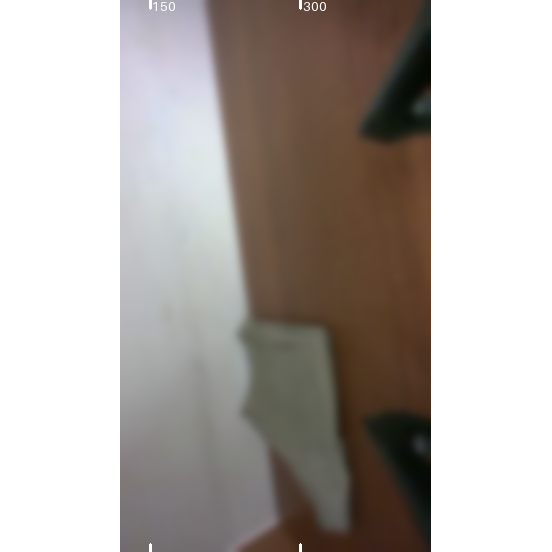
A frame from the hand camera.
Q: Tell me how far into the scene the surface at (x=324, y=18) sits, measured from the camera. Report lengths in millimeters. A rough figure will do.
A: 326 millimeters
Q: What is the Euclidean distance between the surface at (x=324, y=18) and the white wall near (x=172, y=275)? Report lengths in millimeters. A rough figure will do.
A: 460 millimeters
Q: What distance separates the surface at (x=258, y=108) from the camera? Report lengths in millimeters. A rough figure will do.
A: 479 millimeters
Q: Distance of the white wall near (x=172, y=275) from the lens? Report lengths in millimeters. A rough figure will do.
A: 553 millimeters
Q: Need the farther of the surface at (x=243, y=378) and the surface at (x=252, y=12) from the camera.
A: the surface at (x=243, y=378)
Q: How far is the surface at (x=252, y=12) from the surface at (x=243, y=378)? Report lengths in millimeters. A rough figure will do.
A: 682 millimeters
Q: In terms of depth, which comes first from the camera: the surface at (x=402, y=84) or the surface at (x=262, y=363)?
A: the surface at (x=402, y=84)
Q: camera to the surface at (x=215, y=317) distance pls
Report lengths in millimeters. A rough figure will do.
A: 594 millimeters
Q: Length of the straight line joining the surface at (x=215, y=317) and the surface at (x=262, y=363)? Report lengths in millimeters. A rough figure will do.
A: 145 millimeters
